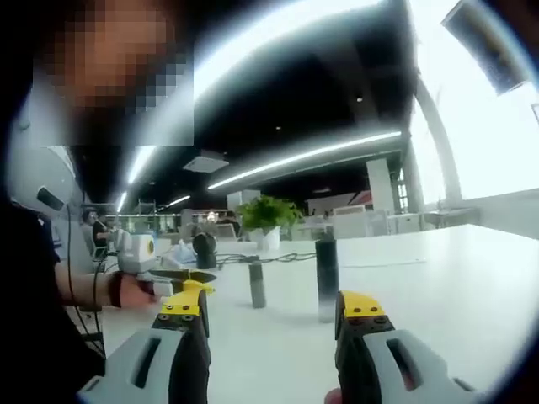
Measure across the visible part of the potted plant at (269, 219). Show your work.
Real span ≈ 29.8 cm
Edge pixels: (249, 233), (294, 204)
Span in pixels = √((294 - 249)² + (233 - 204)²) = 54 px
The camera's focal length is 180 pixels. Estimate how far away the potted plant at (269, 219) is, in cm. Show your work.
Distance = focal length × real span / span in pixels = 180 × 29.8 / 54 = 99.3 cm
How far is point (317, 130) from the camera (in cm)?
323.2
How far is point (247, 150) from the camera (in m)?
3.781
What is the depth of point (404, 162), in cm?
404.2
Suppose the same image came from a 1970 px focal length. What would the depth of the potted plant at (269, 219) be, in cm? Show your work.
Distance = focal length × real span / span in pixels = 1970 × 29.8 / 54 = 1087.1 cm
